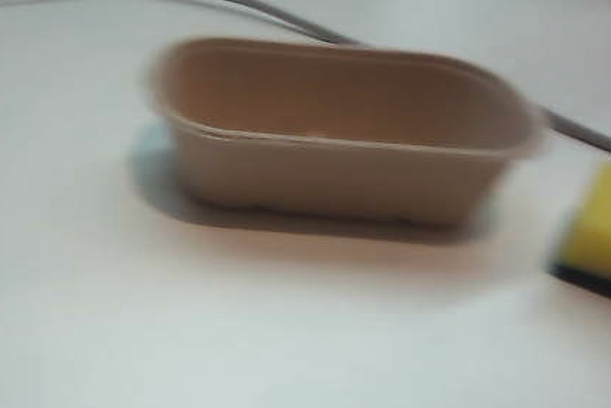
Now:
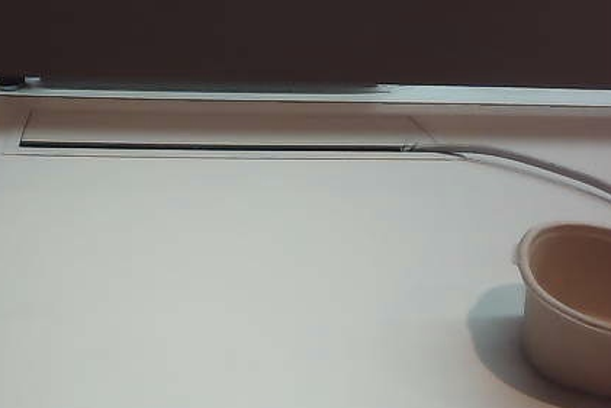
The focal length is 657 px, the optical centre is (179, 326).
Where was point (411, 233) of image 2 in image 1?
[72, 78]
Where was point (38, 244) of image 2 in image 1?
out of view
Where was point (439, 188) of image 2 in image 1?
[102, 27]
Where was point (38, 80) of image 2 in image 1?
out of view
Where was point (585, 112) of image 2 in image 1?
out of view
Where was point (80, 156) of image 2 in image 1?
out of view
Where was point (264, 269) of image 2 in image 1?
out of view
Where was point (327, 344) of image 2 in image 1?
out of view
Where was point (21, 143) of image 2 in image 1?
out of view
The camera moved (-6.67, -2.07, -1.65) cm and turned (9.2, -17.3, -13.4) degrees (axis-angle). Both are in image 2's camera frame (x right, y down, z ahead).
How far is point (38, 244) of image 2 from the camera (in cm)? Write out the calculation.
In image 1: out of view, so can't triangulate
Depth ≈ 42.0 cm
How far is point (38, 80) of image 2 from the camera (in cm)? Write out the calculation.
In image 1: out of view, so can't triangulate
Depth ≈ 66.7 cm
